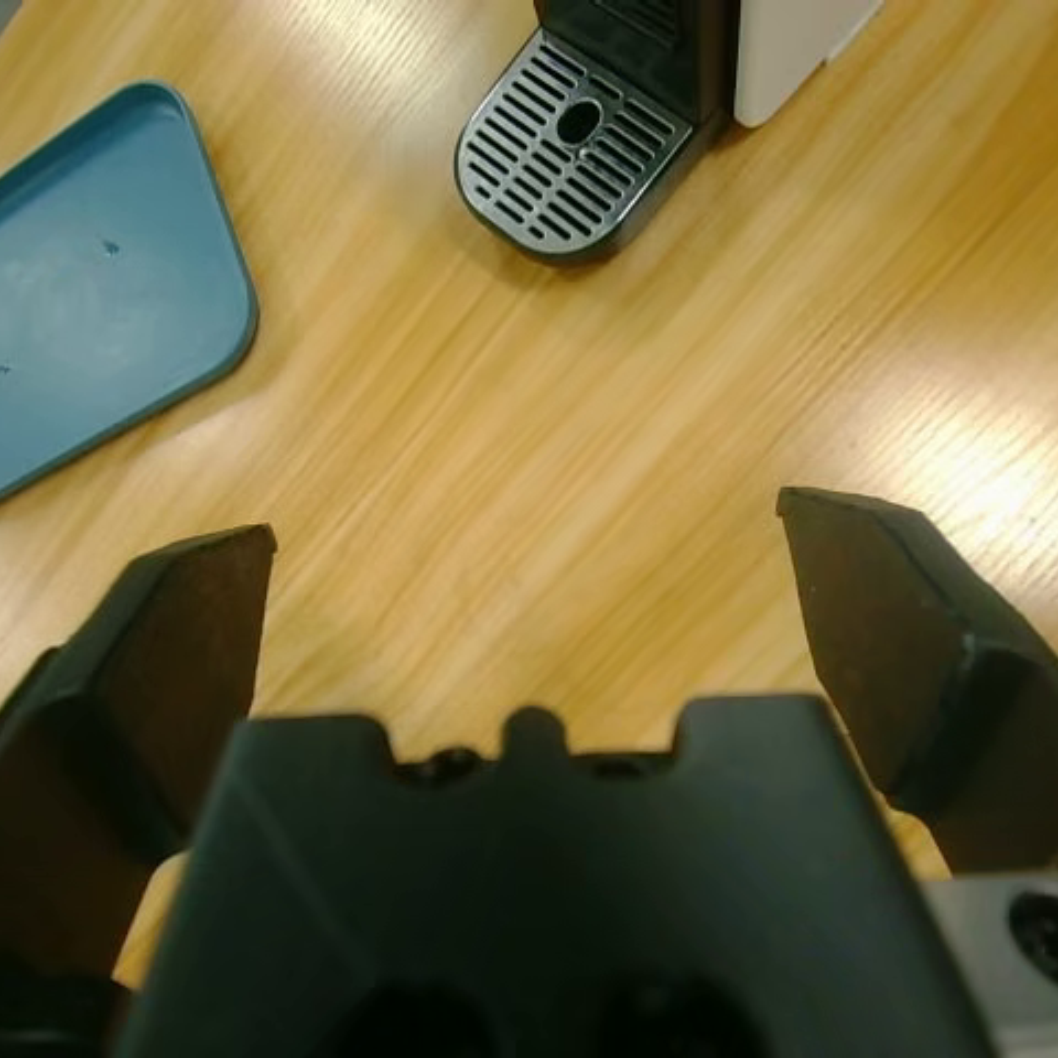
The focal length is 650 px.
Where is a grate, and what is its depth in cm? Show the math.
Location: (567, 144)
Edge pixels: (504, 233), (616, 78)
Apparent span = sqrt((616 - 504)**2 + (233 - 78)**2) = 191 px
Real span ~ 7.5 cm
Depth = focal length * real span / apparent span = 650 * 7.5 / 191 = 25.5 cm
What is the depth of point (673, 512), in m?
0.27
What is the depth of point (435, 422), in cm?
30.1
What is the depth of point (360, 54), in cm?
31.8
